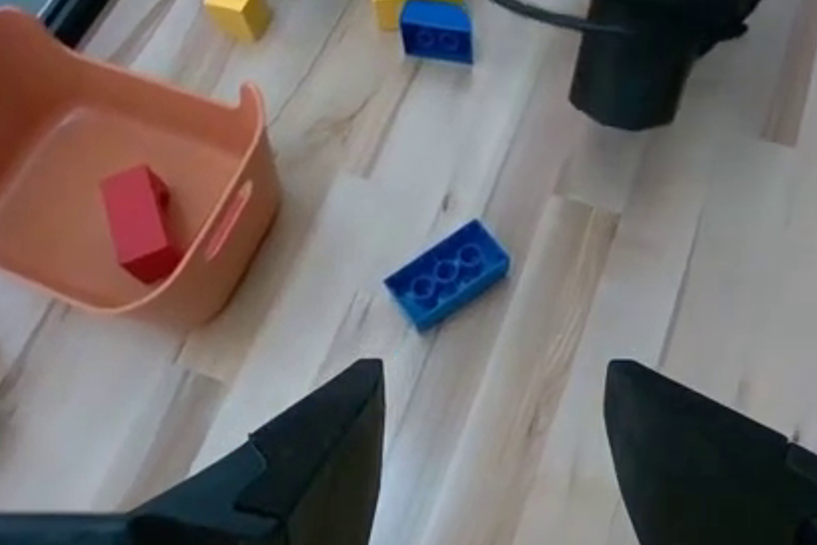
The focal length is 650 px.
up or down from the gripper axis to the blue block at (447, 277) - Down.
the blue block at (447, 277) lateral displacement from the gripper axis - 0.005 m to the left.
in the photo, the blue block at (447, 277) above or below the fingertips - Above.
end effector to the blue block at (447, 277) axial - 0.253 m.
